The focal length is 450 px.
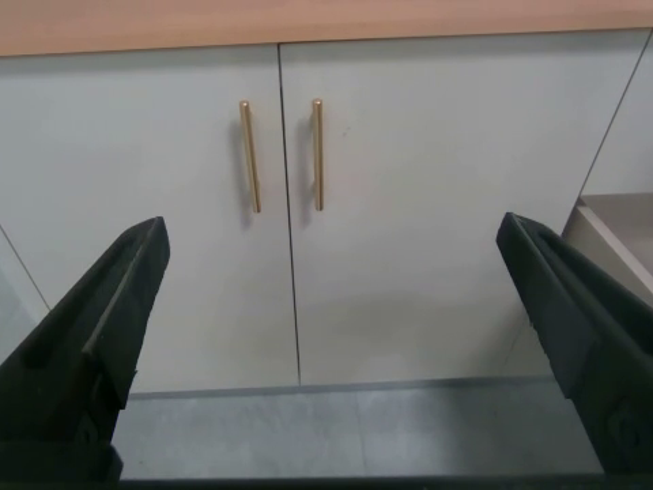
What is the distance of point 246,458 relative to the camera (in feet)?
2.867

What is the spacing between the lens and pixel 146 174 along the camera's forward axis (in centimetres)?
55.2

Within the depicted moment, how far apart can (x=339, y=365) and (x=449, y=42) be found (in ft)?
1.932

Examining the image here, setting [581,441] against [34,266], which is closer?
[34,266]

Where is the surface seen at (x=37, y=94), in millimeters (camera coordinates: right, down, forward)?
(-327, -170, 478)

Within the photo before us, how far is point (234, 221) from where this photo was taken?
0.611m

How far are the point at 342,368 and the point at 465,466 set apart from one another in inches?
12.32

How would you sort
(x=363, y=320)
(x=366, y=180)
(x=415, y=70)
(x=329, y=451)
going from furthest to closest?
(x=329, y=451), (x=363, y=320), (x=366, y=180), (x=415, y=70)

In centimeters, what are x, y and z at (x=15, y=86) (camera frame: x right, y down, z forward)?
(-34.7, -17.7, 47.0)

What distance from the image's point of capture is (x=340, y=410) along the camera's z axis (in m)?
0.949

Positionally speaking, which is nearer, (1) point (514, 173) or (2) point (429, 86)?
(2) point (429, 86)

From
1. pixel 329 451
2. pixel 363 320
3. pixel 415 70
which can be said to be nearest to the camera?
pixel 415 70

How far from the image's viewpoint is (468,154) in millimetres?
576

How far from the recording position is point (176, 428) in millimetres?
912

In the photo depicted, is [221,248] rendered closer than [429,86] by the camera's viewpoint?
No

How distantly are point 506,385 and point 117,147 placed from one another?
0.914 metres

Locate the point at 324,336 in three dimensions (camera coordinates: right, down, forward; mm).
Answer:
(-6, 165, 789)

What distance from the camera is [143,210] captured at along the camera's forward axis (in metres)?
0.584

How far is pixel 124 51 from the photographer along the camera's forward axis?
0.458m

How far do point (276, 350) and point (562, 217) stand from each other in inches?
20.19

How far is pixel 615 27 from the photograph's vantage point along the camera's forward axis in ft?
1.602

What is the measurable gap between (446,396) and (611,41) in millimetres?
733

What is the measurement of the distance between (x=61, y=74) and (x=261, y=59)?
8.68 inches
